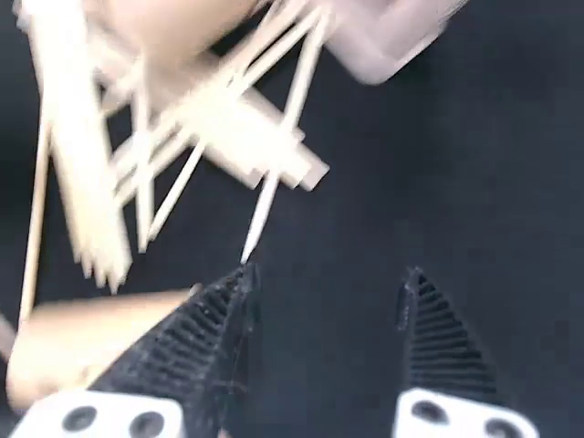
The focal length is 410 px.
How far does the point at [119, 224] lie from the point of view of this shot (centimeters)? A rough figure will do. 27
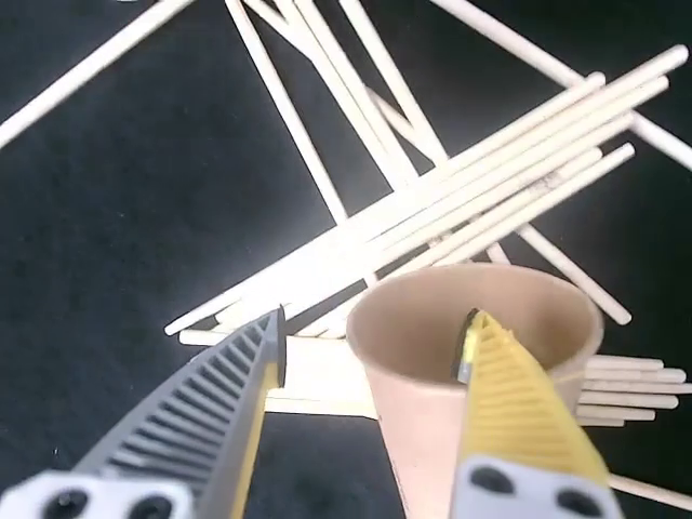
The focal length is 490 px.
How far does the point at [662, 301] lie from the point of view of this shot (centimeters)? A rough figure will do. 20
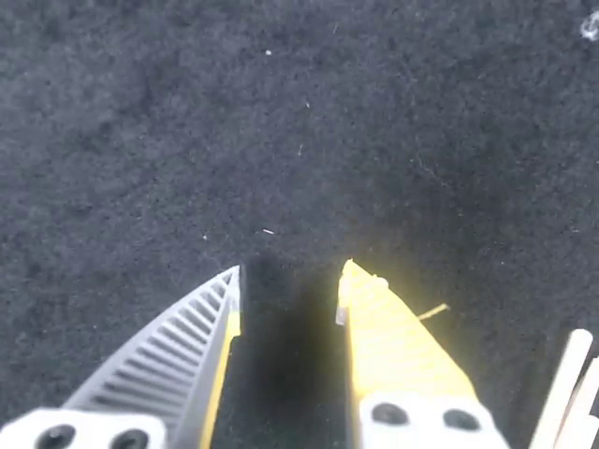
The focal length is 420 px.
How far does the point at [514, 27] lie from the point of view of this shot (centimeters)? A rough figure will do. 12
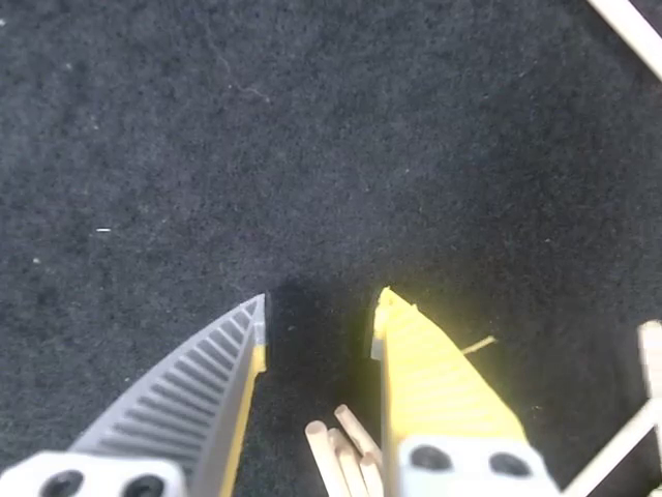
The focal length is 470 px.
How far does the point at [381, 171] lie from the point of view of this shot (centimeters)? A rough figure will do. 12
